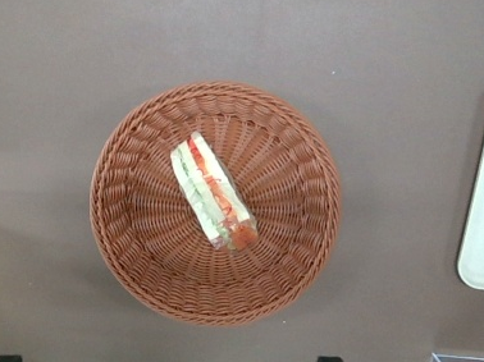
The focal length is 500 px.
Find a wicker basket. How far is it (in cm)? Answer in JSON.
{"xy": [135, 243], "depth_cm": 63.2}
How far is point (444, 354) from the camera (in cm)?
66.8
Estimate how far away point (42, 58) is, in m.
0.604
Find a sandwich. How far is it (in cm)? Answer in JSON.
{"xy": [213, 193], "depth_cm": 53.1}
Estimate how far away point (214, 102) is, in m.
0.574
